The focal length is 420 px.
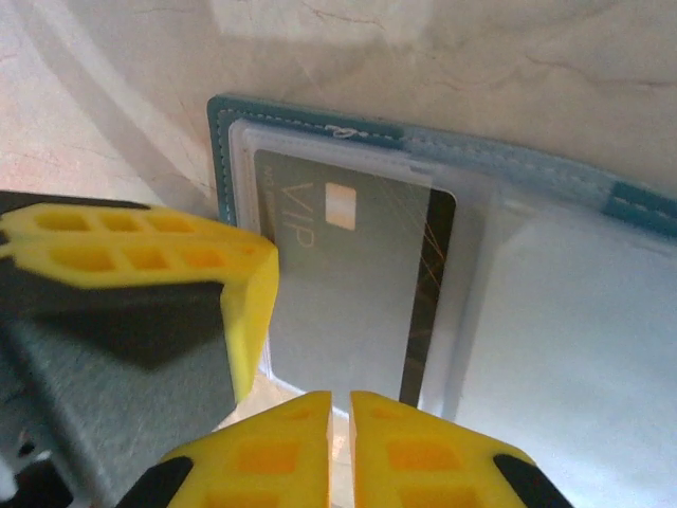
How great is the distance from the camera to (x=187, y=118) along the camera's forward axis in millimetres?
127

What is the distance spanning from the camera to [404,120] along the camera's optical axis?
9.2 cm

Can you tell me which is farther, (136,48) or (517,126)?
(136,48)

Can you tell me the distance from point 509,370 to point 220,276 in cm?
7.1

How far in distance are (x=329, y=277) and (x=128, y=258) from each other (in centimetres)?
5.1

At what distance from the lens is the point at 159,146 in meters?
0.14

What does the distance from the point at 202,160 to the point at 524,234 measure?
0.10 meters

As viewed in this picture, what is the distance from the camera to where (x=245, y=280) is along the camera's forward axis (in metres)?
0.09

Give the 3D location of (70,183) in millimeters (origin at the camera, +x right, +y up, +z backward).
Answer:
(-118, 32, -184)

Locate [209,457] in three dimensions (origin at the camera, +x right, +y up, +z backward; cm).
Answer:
(-1.9, -3.1, -6.3)

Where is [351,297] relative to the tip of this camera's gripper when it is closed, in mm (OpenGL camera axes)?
(3, 23, -22)

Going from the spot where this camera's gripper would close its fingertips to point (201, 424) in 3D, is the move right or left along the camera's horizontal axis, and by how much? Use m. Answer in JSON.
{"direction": "left", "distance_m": 0.031}

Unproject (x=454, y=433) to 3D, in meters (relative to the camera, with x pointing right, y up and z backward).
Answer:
(0.020, -0.030, -0.069)

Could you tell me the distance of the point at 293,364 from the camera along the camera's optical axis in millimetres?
144

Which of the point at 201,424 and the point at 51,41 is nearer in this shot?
the point at 201,424

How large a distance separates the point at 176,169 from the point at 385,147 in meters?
0.08

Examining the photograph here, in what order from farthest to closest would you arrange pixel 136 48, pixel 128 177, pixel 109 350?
1. pixel 128 177
2. pixel 136 48
3. pixel 109 350

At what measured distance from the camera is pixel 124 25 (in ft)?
0.40

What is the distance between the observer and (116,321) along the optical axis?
0.07 metres

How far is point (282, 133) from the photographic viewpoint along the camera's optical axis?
106 mm

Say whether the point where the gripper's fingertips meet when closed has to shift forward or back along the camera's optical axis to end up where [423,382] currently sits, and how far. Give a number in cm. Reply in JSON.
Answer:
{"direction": "forward", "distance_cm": 2.2}

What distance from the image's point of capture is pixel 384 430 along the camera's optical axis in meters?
0.07

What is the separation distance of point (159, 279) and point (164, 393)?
2.3cm

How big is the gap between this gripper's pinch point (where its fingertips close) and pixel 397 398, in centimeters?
3.6

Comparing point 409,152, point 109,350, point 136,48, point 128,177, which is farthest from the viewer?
point 128,177

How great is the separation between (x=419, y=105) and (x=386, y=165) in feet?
0.05
